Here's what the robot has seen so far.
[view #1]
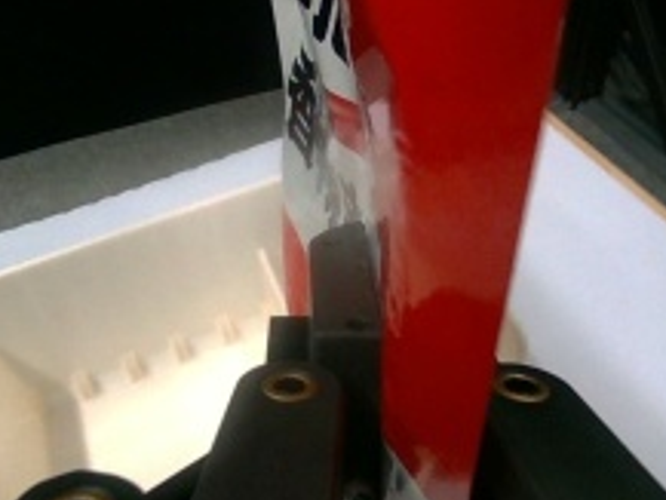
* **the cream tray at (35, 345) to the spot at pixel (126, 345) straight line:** 0.043 m
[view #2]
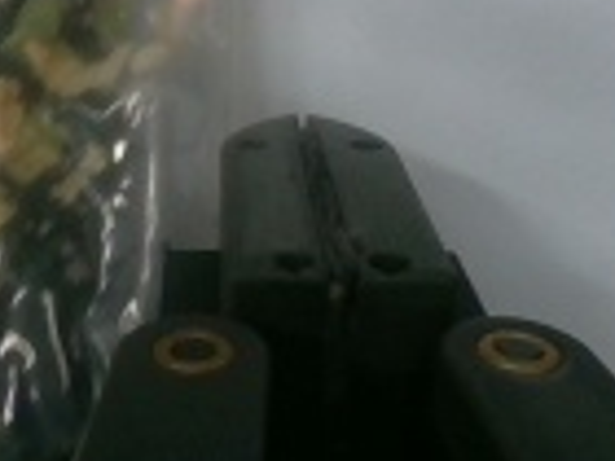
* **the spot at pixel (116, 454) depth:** 0.061 m
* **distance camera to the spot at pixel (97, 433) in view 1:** 0.318 m
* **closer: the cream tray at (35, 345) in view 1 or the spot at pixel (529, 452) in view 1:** the spot at pixel (529, 452) in view 1
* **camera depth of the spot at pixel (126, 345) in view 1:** 0.324 m
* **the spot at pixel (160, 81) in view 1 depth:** 1.272 m
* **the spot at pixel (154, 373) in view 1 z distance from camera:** 0.336 m
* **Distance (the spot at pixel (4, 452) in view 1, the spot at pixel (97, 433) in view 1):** 0.057 m
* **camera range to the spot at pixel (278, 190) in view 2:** 0.089 m
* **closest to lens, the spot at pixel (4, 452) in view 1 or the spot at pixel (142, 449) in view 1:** the spot at pixel (4, 452) in view 1
